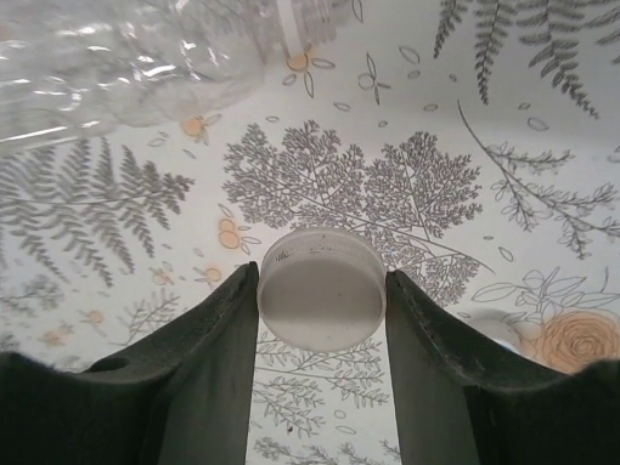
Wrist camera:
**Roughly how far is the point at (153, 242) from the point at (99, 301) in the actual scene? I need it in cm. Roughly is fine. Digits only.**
6

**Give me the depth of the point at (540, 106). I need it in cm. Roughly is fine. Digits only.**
19

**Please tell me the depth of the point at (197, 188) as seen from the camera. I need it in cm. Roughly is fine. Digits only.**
24

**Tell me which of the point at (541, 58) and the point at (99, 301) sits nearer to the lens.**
point at (541, 58)

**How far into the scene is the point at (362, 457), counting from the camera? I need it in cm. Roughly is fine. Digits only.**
28

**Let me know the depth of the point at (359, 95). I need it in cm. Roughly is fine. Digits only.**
20

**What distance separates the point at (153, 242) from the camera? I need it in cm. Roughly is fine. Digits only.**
26

